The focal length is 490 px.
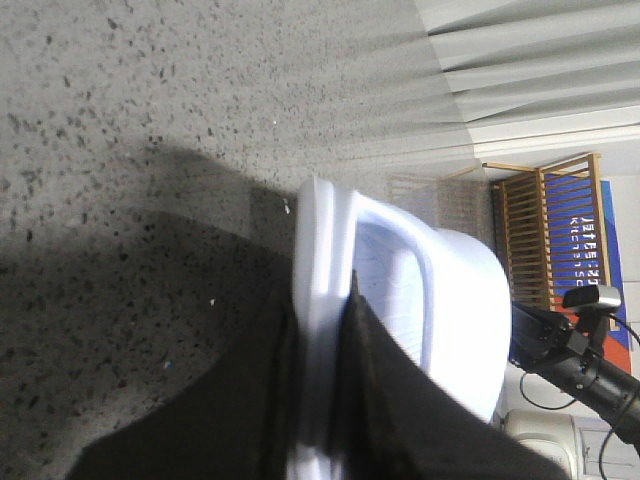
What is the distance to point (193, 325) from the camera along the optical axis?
0.16 meters

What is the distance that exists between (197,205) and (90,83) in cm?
5.2

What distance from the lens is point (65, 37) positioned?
12.3 cm

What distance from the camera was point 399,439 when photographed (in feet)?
0.20

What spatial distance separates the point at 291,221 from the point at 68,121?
12.4 centimetres

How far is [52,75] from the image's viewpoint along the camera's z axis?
11.8 cm

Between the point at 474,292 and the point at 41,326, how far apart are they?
0.454 feet

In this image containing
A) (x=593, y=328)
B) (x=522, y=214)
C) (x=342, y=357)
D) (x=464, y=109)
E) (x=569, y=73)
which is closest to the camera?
(x=342, y=357)

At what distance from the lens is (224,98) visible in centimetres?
18.7

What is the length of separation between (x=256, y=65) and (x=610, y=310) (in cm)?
53.6

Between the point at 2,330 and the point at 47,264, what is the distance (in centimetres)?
1.7

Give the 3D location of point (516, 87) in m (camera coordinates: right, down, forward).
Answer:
(0.332, -0.221, 0.838)

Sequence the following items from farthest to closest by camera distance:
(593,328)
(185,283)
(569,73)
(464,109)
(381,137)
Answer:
1. (464,109)
2. (569,73)
3. (593,328)
4. (381,137)
5. (185,283)

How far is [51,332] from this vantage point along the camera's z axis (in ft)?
0.37

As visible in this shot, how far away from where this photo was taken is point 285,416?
0.09m

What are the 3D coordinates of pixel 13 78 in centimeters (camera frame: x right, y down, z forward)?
(-6.8, -3.1, 10.9)

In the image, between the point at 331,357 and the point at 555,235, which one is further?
the point at 555,235

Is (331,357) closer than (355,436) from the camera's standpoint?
No

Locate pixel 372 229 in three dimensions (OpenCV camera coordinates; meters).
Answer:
(0.020, 0.004, 0.186)

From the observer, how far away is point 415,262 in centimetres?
18.2

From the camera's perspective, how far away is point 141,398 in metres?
0.14

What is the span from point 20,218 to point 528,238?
1372mm

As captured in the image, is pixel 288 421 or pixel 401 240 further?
pixel 401 240
